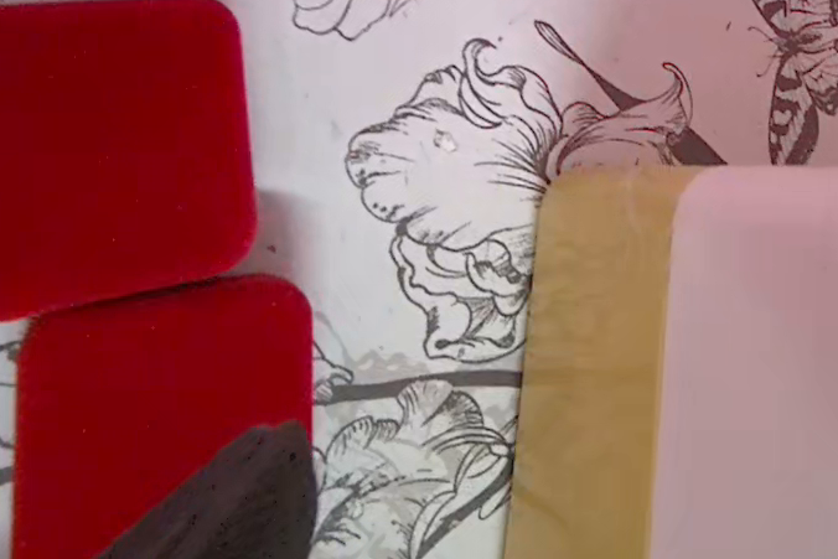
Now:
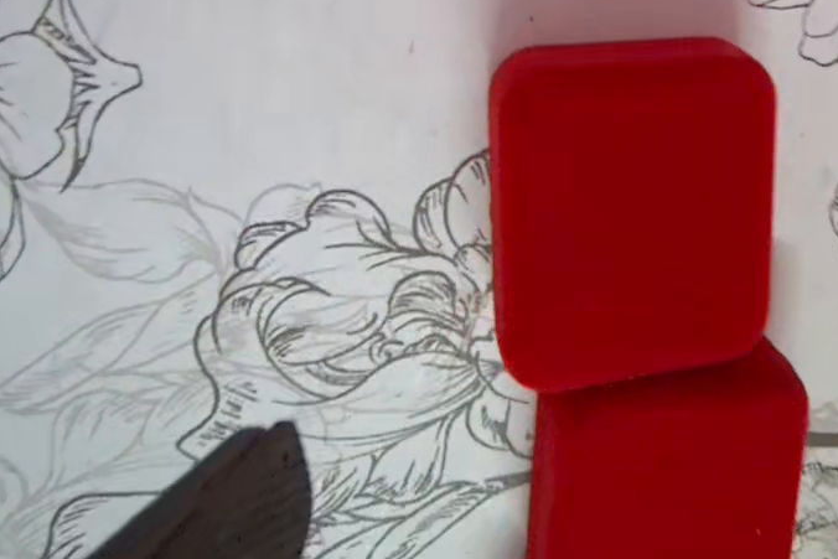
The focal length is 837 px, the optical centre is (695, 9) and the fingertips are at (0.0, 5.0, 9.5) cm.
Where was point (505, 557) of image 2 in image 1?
out of view
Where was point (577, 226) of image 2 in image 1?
[32, 152]
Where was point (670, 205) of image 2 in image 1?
[134, 126]
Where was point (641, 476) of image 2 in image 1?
[125, 401]
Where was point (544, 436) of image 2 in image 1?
[18, 389]
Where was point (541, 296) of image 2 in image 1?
out of view
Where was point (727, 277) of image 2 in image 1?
[212, 192]
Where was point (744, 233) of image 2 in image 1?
[225, 151]
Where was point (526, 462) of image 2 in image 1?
[12, 448]
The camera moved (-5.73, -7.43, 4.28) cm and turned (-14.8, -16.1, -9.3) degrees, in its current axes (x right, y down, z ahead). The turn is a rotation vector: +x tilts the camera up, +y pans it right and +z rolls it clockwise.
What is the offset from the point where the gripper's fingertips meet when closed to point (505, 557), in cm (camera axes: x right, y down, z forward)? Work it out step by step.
In image 1: out of view, so can't triangulate
Estimated depth ≈ 18.0 cm
Right of the camera ≈ -4.1 cm
Down from the camera ≈ 11.1 cm
Offset = (right, down, depth) − fingertips = (-4.1, 11.1, 18.0) − (0.0, 5.0, 9.5) = (-4.1, 6.1, 8.5) cm
Between the fingers? no
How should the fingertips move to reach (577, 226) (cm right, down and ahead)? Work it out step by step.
In image 1: (32, 152)
Lens distortion: small
Without the rotation = (32, 152) rotated by (14.8, 16.1, 9.3) degrees = (354, -147)
Parallax in y = -147 − 226 = -373 px
Pixels from centre = -147 − 9 = -156 px
Depth = (focal length × move down − pixels from centre × move ahead) ÷ parallax = (837 × (-7.43) − (-156) × 4.28) ÷ (-373) = (-6218.91 − (-667.68)) ÷ (-373) = -5551.23 ÷ (-373) = 14.9 cm
Right of the camera ≈ -2.1 cm
Down from the camera ≈ 3.6 cm
Offset = (right, down, depth) − fingertips = (-2.1, 3.6, 14.9) − (0.0, 5.0, 9.5) = (-2.1, -1.4, 5.4) cm
Between the fingers? no
